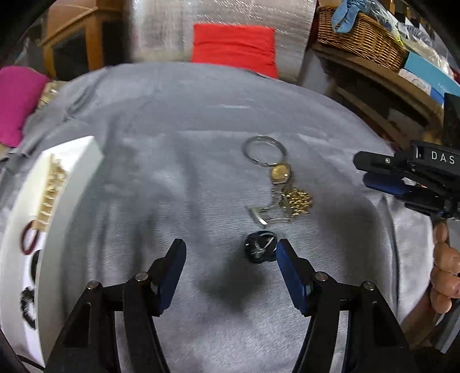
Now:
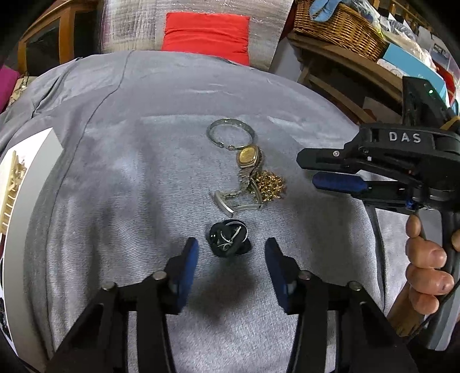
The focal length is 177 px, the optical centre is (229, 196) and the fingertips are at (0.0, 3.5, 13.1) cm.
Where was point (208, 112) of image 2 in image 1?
[242, 129]
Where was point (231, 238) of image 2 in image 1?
[264, 247]
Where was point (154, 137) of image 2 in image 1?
[192, 151]
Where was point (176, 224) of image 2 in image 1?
[216, 233]
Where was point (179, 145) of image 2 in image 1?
[216, 159]
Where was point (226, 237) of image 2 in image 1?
[259, 246]
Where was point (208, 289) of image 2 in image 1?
[240, 291]
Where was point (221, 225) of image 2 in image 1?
[255, 235]
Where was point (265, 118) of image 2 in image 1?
[295, 136]
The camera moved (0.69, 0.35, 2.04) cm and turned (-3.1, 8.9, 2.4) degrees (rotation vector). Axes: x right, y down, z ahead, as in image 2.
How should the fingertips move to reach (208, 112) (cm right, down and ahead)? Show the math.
Match in image 1: (242, 129)
Lens distortion: small
Without the rotation = (242, 129) rotated by (3.1, -8.9, -2.4) degrees = (211, 118)
Shift in y = 118 - 112 = 6 px, too small to triangulate
Depth by eye ~ 25.4 cm
Right of the camera ~ -3.3 cm
Down from the camera ~ -13.2 cm
Offset = (right, down, depth) - fingertips = (-3.3, -13.2, 25.4) - (0.0, 3.5, 13.1) = (-3.3, -16.7, 12.3) cm
Between the fingers? no
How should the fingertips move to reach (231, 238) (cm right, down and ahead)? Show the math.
Match in image 1: (264, 247)
Lens distortion: small
Without the rotation = (264, 247) rotated by (3.1, -8.9, -2.4) degrees = (238, 235)
Shift in x = 238 - 231 = 7 px, too small to triangulate
Depth by eye ~ 12.7 cm
Right of the camera = (x - centre x) * depth / focal length = (231 - 229) * 12.7 / 177 = 0.1 cm
Down from the camera = (y - centre y) * depth / focal length = (238 - 196) * 12.7 / 177 = 3.0 cm
Offset = (right, down, depth) - fingertips = (0.1, 3.0, 12.7) - (0.0, 3.5, 13.1) = (0.1, -0.5, -0.4) cm
Between the fingers? yes
